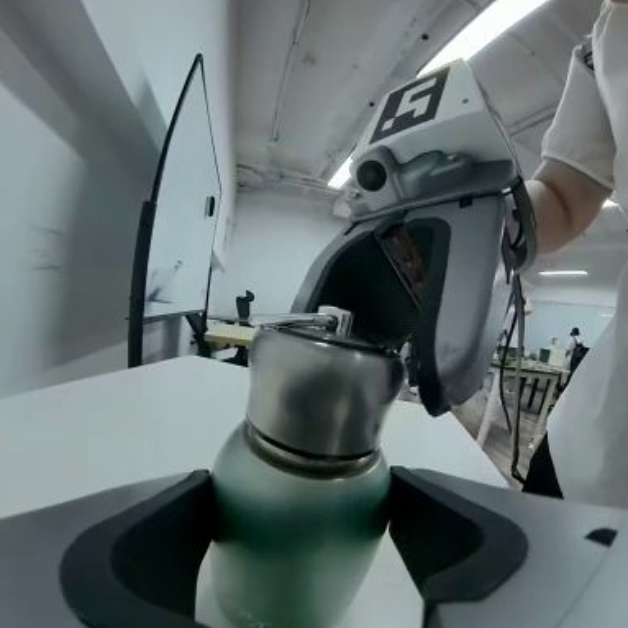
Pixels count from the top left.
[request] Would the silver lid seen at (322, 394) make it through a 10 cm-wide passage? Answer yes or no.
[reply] Yes
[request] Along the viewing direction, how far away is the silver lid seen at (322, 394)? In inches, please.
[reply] Its depth is about 2.9 in.
